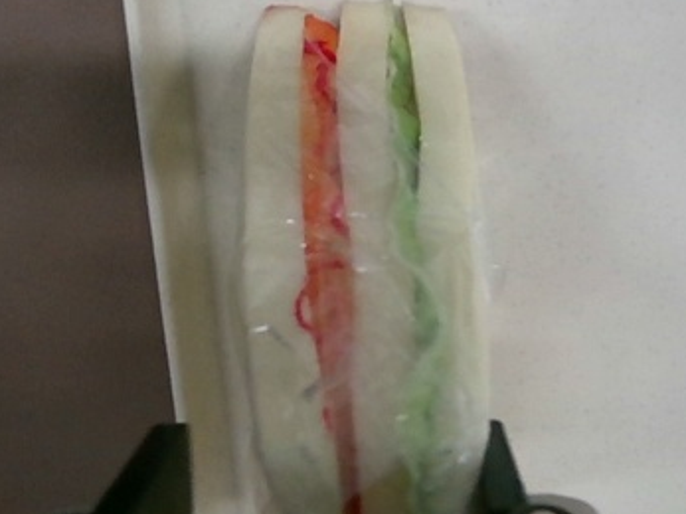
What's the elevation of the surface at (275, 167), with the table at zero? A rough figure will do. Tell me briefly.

Its height is 6 cm.

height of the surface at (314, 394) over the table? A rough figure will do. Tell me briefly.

Its height is 9 cm.

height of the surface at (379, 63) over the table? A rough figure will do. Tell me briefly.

It's 5 cm up.

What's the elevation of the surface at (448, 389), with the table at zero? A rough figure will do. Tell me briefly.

Its height is 9 cm.

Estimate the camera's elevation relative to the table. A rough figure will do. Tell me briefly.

It's 20 cm up.

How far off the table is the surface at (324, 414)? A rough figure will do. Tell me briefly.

It's 9 cm up.

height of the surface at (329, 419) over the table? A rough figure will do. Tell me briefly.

It's 9 cm up.

